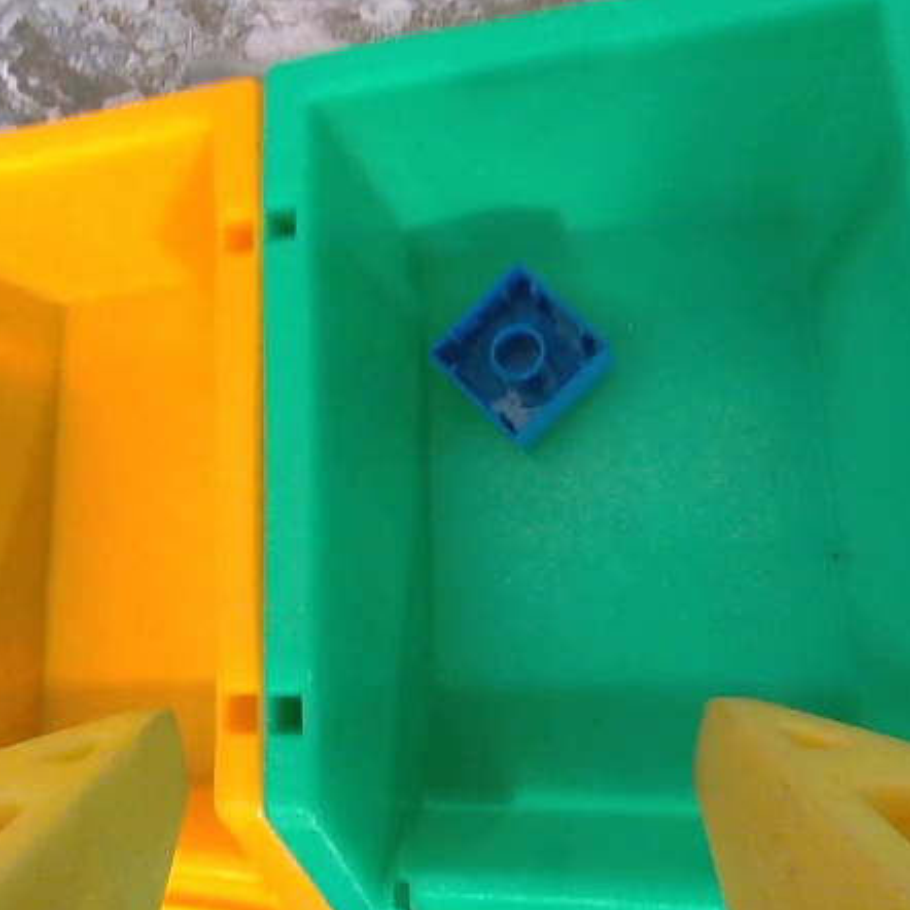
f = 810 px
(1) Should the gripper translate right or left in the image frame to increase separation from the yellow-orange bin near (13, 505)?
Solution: right
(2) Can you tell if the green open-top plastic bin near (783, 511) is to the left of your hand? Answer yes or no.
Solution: no
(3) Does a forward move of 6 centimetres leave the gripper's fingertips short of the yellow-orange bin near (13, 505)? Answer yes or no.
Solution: yes
